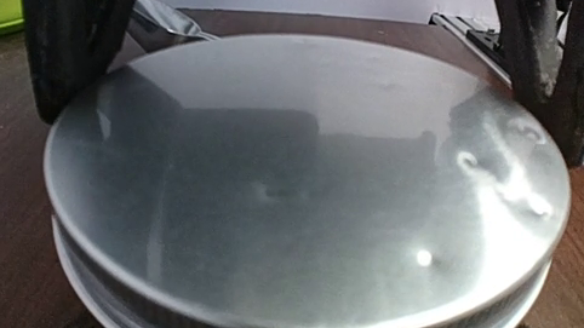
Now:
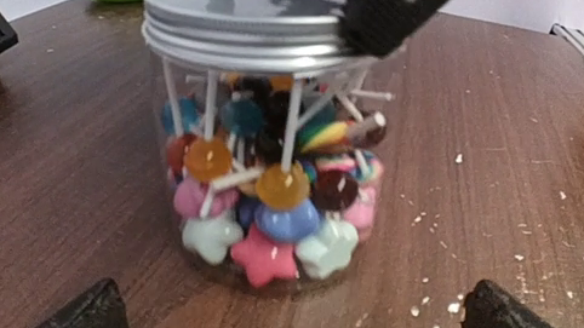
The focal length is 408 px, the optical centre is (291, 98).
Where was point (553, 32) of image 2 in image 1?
[432, 21]
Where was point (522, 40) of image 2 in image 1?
[399, 34]
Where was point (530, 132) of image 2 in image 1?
hidden
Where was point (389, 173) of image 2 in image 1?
hidden
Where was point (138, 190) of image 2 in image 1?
[4, 244]
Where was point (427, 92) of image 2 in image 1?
hidden
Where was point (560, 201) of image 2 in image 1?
hidden
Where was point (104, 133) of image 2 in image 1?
out of view
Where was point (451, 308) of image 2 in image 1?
out of view
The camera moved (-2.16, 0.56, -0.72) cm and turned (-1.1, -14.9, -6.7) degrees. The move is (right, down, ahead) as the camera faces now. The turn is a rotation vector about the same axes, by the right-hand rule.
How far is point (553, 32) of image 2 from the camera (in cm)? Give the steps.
Match in image 1: (432, 21)
Lens distortion: too large to triangulate
Depth ≈ 53.8 cm
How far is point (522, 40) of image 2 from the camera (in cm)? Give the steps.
Match in image 1: (399, 34)
Lens distortion: too large to triangulate
Depth ≈ 44.5 cm
